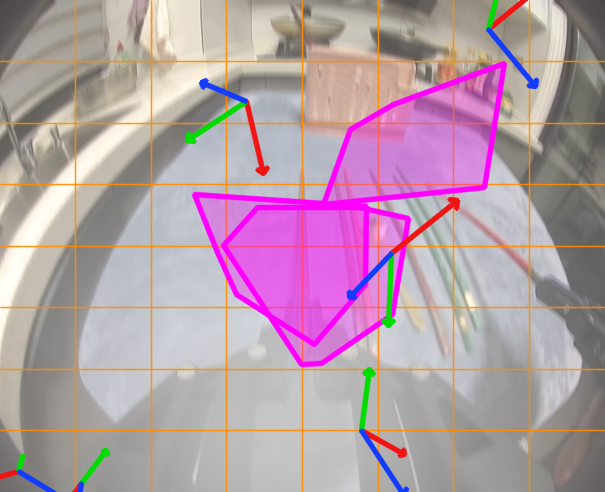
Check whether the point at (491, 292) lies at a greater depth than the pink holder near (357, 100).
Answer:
No
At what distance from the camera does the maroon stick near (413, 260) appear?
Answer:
Looks like 213 millimetres.
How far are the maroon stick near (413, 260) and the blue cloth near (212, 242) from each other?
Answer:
Looks like 201 millimetres.
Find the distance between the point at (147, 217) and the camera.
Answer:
That's 237 millimetres.
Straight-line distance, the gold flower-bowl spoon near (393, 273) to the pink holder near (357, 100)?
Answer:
I'd say 270 millimetres.
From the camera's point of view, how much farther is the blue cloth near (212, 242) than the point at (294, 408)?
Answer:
81 millimetres behind.
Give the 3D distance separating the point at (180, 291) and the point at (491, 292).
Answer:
About 321 millimetres.
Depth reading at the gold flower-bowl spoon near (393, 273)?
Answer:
I'd estimate 206 millimetres.
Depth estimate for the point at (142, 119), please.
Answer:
Depth: 281 millimetres.
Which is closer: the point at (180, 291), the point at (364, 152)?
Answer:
The point at (180, 291) is in front.
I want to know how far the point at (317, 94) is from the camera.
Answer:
Roughly 304 millimetres.
